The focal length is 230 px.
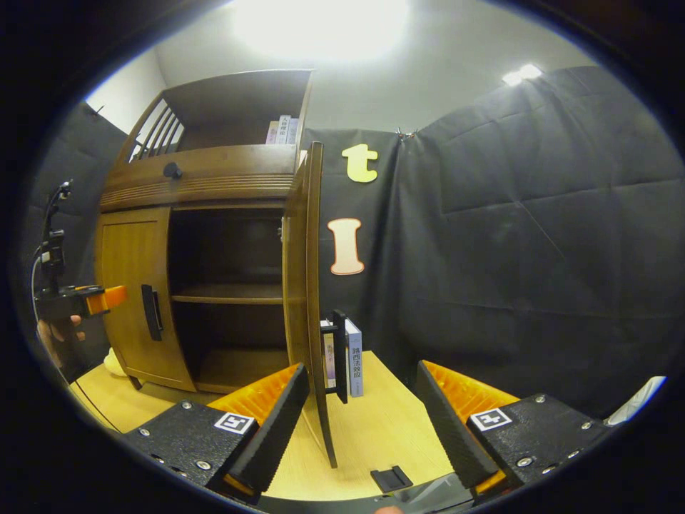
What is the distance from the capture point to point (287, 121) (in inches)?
27.06

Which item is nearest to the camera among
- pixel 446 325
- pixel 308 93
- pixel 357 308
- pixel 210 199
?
pixel 210 199

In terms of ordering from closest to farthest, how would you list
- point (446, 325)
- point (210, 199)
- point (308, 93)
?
point (210, 199) < point (308, 93) < point (446, 325)

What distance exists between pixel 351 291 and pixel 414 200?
23.46 inches

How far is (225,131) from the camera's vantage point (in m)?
0.721

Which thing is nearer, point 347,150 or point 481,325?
point 481,325

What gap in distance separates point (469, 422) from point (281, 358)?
742 millimetres

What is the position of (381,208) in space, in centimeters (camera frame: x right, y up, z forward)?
(20.7, 30.0, 119.9)

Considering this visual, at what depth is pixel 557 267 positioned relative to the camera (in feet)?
1.156

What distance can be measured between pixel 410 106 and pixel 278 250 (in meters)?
1.499

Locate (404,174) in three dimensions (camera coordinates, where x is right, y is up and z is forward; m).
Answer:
(0.318, 0.496, 1.107)

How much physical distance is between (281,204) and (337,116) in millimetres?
1229

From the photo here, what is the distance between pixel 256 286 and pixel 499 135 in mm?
920

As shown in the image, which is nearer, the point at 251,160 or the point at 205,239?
the point at 251,160

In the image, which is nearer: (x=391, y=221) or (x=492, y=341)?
(x=492, y=341)

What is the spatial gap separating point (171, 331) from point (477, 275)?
32.65 inches

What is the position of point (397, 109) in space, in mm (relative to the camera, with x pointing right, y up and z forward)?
(358, 1193, 1281)

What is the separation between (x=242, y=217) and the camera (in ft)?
2.110

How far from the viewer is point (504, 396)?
69 millimetres

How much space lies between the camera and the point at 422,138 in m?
0.990

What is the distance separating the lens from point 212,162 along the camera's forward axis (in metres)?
0.419

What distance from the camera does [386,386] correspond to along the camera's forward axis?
2.021ft

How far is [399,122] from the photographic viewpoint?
1278 millimetres
